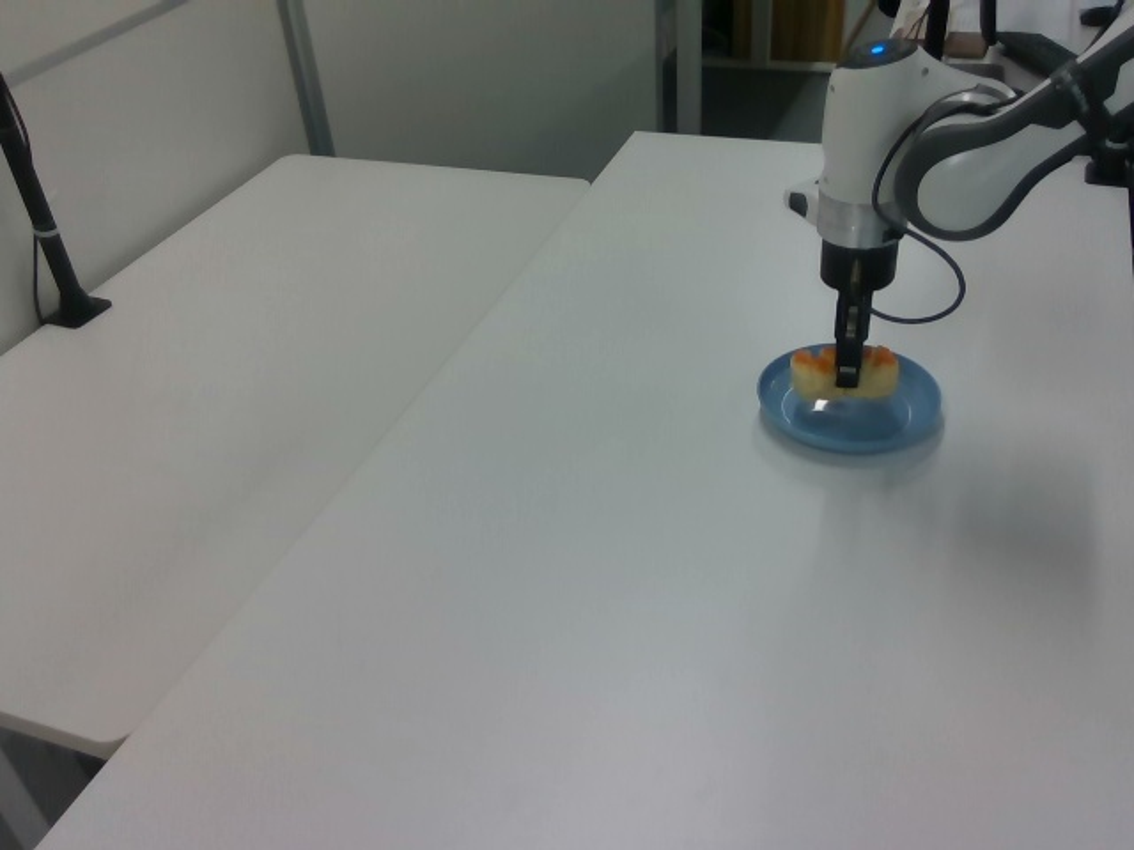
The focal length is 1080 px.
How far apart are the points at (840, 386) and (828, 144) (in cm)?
27.6
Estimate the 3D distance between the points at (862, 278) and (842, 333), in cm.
5.7
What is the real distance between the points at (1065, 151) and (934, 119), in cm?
12.0
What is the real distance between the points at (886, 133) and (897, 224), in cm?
9.8
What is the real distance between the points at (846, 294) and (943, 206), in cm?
19.6
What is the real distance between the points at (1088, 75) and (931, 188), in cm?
14.0
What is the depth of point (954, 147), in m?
0.885
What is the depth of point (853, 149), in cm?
98.8
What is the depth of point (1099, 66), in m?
0.826
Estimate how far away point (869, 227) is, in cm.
102.9
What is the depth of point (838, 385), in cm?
117.2
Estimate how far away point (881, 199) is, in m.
1.013
